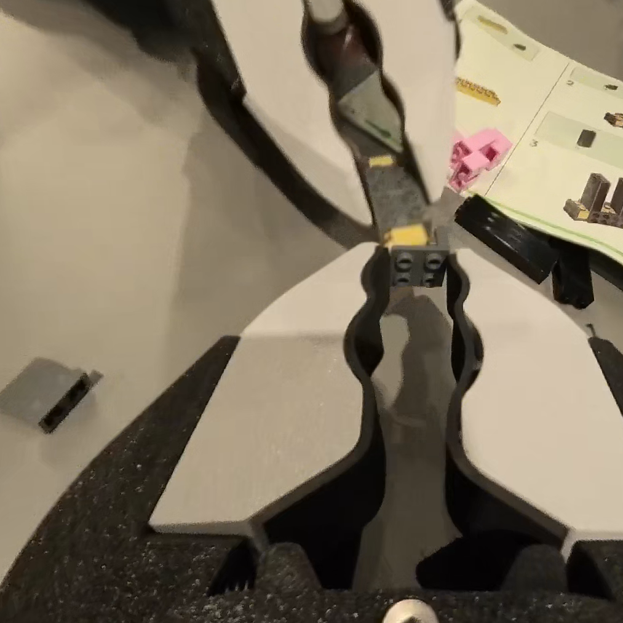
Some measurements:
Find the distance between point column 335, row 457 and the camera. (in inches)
That's 2.9 inches.
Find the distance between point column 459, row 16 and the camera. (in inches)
That's 11.8 inches.
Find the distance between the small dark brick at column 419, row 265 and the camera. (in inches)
That's 5.3 inches.
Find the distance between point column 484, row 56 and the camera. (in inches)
That's 11.2 inches.
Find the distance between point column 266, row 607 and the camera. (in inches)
That's 2.2 inches.
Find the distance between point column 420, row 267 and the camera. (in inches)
That's 5.3 inches.
